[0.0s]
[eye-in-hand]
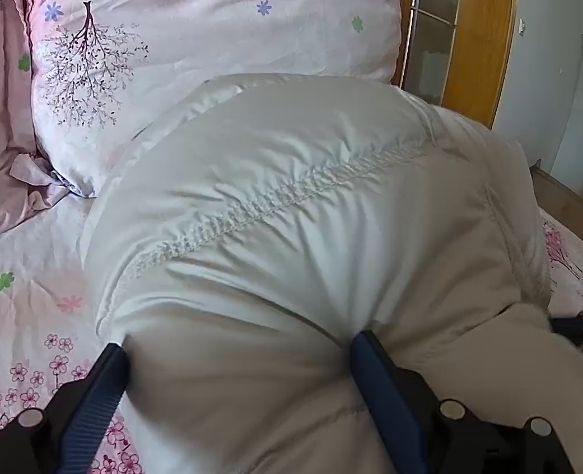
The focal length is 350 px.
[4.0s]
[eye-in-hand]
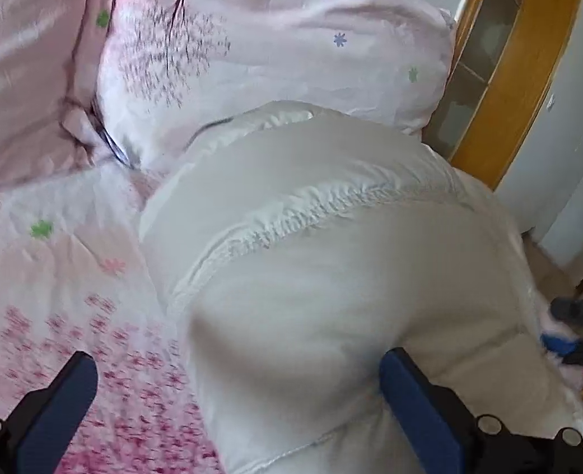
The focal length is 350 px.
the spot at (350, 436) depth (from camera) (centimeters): 10.4
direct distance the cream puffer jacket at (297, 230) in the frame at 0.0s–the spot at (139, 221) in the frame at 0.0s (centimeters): 6.8
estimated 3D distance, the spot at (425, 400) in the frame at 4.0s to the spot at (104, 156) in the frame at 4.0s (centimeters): 38.9
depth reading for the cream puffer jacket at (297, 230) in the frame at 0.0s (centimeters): 11.6
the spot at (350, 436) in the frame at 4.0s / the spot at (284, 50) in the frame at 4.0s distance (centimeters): 37.5
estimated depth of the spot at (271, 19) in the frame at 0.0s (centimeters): 33.5
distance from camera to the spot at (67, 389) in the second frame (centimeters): 7.6
